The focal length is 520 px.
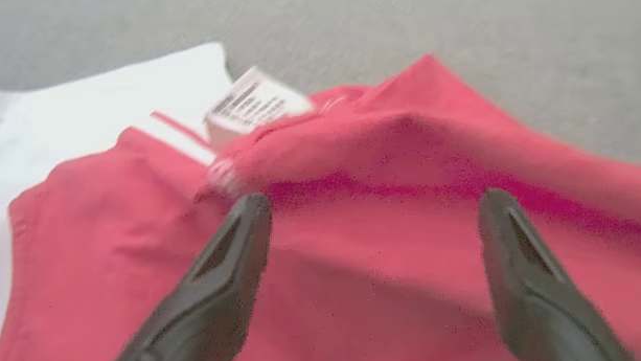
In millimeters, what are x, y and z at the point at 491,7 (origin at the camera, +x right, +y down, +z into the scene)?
(102, -103, 296)

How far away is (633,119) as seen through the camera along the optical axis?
0.22 meters

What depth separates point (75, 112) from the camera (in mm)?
284

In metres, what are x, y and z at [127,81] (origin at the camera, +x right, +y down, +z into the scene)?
(-0.107, -0.055, 0.293)

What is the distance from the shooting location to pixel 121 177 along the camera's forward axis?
19.7 centimetres

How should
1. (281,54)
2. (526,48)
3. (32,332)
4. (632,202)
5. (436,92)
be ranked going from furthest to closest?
1. (281,54)
2. (526,48)
3. (436,92)
4. (32,332)
5. (632,202)

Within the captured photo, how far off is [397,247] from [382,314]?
3.7cm

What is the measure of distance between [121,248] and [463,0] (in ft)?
0.78

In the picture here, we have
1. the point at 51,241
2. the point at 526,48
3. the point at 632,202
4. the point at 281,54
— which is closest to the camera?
the point at 632,202

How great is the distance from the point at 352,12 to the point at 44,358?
237mm

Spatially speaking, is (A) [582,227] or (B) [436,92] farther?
(B) [436,92]

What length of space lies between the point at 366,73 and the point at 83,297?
16.5 cm

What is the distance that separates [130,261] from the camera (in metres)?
0.18

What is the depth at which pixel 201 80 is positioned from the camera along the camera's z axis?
10.83 inches

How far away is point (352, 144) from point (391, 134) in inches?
0.41

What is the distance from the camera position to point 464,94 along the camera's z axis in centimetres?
22.8

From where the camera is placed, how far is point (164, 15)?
13.35 inches

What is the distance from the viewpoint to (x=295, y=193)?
5.68 inches

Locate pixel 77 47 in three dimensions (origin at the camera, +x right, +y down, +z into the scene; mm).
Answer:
(-150, -83, 330)

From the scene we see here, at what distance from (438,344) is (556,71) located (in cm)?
16.1

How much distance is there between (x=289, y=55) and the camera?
28.9 cm

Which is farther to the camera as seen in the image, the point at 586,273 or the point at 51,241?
the point at 51,241

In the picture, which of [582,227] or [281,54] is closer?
[582,227]
